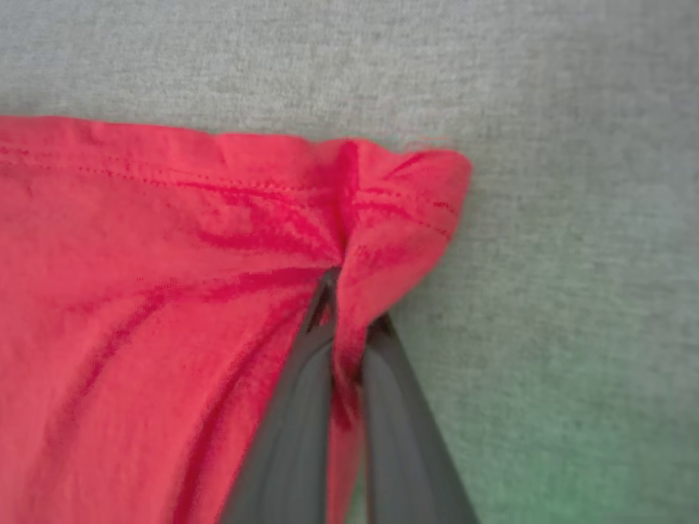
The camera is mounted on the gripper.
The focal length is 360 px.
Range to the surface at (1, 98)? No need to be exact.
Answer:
approximately 5 inches
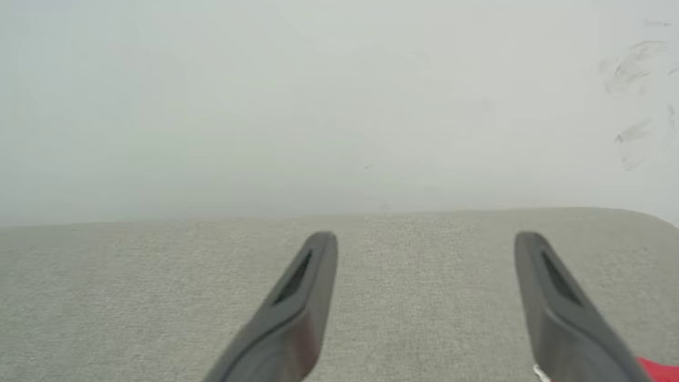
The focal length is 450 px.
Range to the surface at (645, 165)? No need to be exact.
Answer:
approximately 23 inches
